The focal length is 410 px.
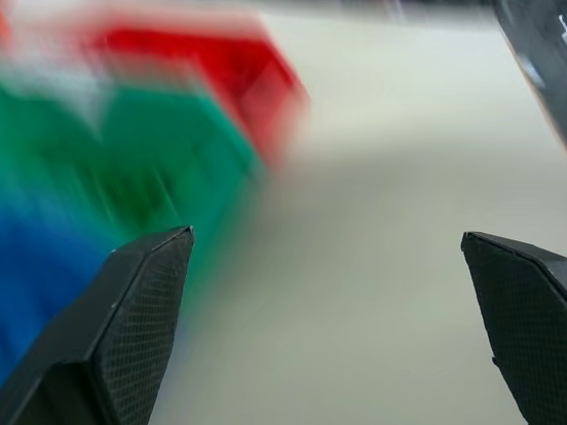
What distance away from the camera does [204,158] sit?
0.798 ft

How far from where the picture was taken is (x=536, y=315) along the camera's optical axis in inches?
2.74

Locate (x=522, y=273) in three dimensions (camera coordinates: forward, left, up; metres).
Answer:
(0.075, -0.046, -0.012)

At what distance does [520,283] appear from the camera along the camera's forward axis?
0.076 m

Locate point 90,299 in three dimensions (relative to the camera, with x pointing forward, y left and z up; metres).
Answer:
(0.064, 0.030, -0.014)

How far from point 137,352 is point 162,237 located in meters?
0.027

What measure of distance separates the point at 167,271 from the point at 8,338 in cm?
11.2

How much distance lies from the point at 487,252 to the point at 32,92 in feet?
0.883

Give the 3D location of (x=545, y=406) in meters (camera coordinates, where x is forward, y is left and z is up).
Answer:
(0.066, -0.045, -0.033)

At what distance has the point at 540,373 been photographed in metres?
0.067

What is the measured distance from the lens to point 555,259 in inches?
2.84

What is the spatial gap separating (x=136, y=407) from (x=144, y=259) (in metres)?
0.025

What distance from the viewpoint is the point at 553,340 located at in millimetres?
65

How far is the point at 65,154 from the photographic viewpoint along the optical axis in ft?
0.849

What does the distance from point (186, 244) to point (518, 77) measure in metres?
0.463

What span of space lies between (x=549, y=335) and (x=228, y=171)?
19.3 centimetres

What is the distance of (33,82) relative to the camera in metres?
0.251

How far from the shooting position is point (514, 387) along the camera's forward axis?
0.075 meters
